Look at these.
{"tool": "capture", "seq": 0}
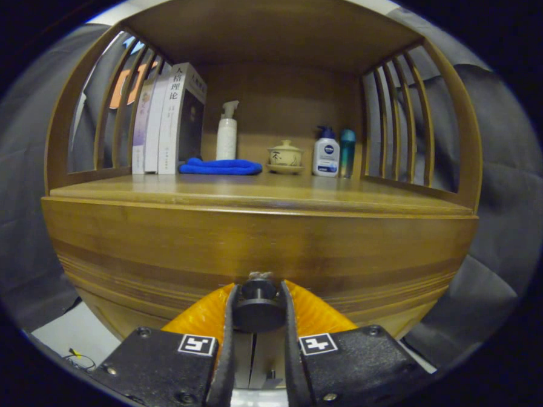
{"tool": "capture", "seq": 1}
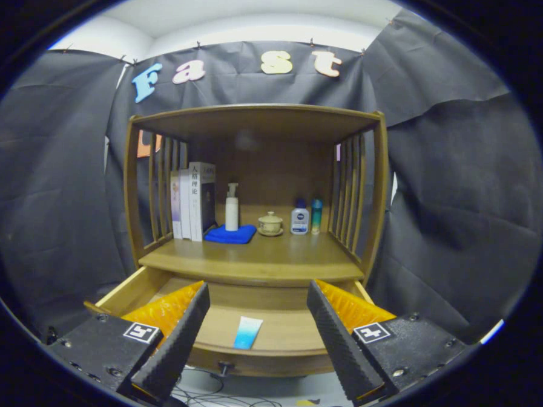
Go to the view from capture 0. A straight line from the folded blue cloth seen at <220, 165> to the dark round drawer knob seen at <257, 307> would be 11 inches long.
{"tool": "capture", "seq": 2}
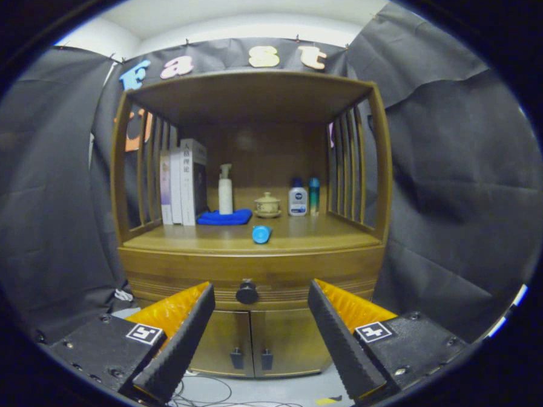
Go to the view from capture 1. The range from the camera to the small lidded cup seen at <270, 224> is 25 inches.
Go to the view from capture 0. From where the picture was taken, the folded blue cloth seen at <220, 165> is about 13 inches away.
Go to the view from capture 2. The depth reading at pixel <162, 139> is 20 inches.
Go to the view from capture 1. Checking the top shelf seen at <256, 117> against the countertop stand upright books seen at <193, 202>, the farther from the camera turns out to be the countertop stand upright books.
